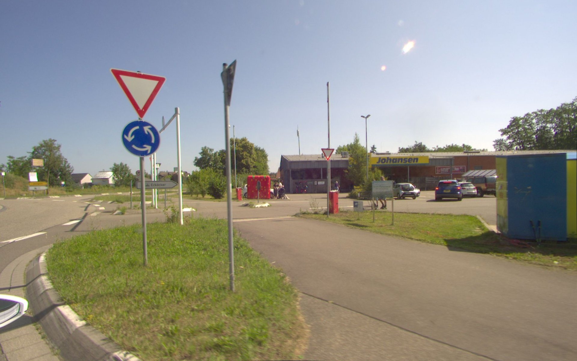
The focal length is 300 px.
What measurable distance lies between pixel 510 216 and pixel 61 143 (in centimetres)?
3927

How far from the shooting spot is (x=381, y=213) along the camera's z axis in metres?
13.8

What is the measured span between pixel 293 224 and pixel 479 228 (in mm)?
6280

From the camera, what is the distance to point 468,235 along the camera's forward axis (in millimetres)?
8747

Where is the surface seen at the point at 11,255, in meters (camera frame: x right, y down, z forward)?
(-5.84, 1.41, 6.22)

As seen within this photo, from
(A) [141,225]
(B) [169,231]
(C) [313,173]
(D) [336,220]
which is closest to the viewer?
(B) [169,231]

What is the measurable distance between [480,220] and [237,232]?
857cm

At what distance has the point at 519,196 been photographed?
7293mm

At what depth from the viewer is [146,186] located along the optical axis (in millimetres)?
15242

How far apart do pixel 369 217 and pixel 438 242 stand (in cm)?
505

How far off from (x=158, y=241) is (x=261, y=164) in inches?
2675

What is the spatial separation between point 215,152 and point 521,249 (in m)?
60.9

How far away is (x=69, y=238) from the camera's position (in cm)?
713

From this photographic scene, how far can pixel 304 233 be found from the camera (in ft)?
29.6

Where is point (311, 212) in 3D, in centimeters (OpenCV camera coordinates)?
(107, 122, 1402)

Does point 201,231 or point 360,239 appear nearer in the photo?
point 360,239

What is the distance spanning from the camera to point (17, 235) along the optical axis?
8371 mm

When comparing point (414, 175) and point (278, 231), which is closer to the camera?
point (278, 231)

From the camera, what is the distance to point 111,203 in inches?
806

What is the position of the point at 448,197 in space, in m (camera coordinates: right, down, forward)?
(12.12, 0.84, 22.36)

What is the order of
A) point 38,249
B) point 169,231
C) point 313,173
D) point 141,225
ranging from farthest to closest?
1. point 313,173
2. point 141,225
3. point 169,231
4. point 38,249

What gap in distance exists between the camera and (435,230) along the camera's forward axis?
9.57 metres

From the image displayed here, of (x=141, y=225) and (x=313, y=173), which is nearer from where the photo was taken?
(x=141, y=225)
